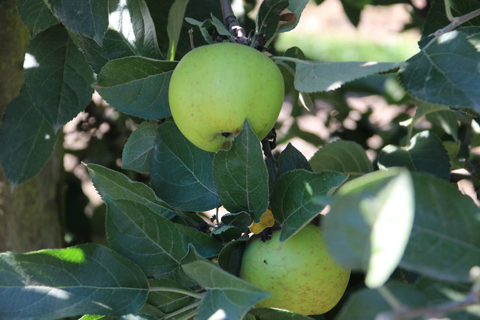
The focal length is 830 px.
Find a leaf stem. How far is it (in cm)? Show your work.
Position in the image: (178, 292)
Opposite edges: (150, 288), (204, 295)
Apparent size = sqrt((204 - 150)**2 + (295 - 288)**2) = 54 px
True size ~ 3.6 cm
Depth = focal length * true size / apparent size = 830 * 3.6 / 54 = 55.3 cm
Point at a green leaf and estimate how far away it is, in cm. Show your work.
Position in the image: (332, 72)
Opposite edges: (275, 60), (403, 64)
Apparent size = sqrt((403 - 275)**2 + (64 - 60)**2) = 128 px
True size ~ 8.0 cm
Depth = focal length * true size / apparent size = 830 * 8.0 / 128 = 51.9 cm
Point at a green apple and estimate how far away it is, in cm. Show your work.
Position in the image: (224, 93)
Opposite edges: (170, 109), (281, 76)
Apparent size = sqrt((281 - 170)**2 + (109 - 76)**2) = 116 px
True size ~ 7.2 cm
Depth = focal length * true size / apparent size = 830 * 7.2 / 116 = 51.5 cm
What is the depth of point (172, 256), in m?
0.546
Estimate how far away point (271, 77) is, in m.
0.525
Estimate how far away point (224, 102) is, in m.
0.510
